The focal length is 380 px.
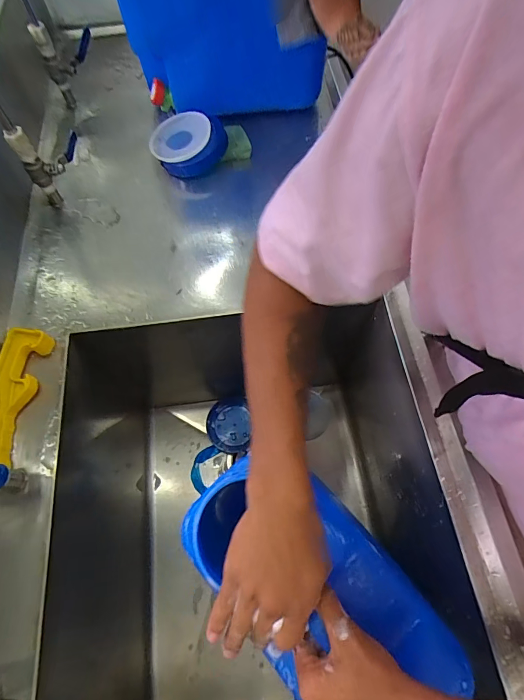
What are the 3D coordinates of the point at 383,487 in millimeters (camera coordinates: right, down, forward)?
(252, 285, 797)

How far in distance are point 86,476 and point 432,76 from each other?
2.892 ft

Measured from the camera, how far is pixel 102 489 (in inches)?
32.44

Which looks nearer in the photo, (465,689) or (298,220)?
(298,220)

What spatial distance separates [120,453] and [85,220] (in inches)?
19.73

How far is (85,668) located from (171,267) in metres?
0.734

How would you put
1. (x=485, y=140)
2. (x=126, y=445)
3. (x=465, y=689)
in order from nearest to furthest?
1. (x=485, y=140)
2. (x=465, y=689)
3. (x=126, y=445)

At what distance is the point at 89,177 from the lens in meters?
0.666

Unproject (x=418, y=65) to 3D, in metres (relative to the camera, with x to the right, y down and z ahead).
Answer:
(0.067, -0.121, 0.163)

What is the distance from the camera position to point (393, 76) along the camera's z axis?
0.177 meters

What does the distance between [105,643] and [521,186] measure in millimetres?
936

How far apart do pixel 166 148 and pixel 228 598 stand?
0.668 meters

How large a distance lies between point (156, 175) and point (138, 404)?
472mm

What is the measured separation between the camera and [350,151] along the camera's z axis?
22.3cm

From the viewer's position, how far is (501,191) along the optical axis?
173mm

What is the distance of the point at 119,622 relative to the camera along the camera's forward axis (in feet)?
2.467

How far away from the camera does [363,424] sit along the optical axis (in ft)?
2.772

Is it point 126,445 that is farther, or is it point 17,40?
point 126,445

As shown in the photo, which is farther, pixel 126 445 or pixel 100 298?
pixel 126 445

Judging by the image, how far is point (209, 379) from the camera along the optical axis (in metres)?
0.879

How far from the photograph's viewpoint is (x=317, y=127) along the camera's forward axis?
0.757 m

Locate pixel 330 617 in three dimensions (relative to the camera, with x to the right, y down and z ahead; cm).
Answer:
(6.0, 23.6, 33.9)

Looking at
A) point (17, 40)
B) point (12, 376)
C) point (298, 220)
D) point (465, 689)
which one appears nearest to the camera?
point (298, 220)
